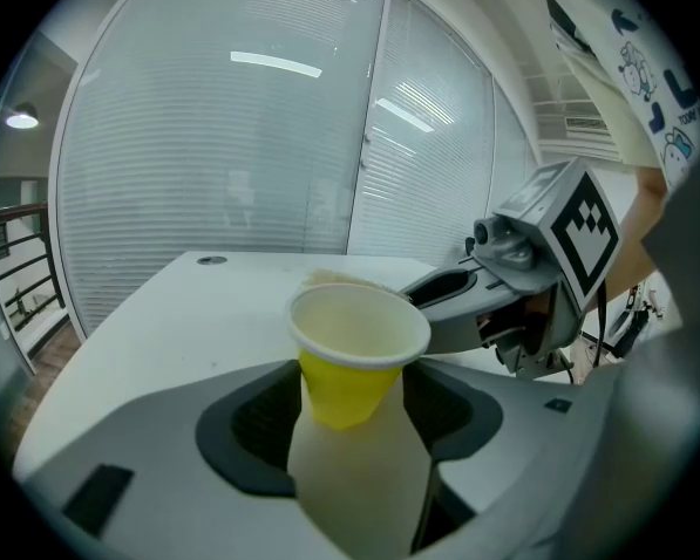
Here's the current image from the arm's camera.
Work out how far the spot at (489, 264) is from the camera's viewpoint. 0.11m.
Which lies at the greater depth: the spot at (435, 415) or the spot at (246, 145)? The spot at (246, 145).
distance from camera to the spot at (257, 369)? 0.09m.
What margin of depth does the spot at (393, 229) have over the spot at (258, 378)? 0.62m.
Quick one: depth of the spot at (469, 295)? 0.10m.
